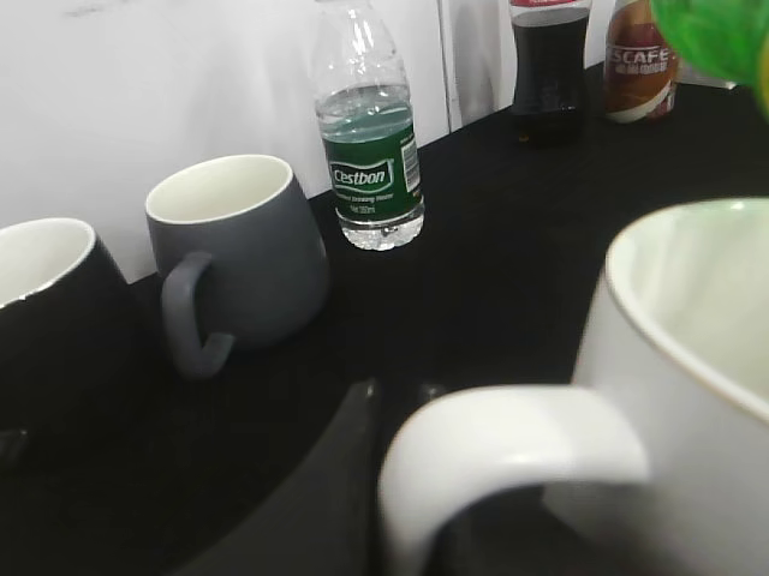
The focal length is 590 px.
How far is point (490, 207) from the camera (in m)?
0.398
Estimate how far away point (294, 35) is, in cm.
41.4
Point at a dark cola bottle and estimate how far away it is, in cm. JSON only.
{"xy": [546, 66], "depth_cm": 42.3}
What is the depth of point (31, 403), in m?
0.247
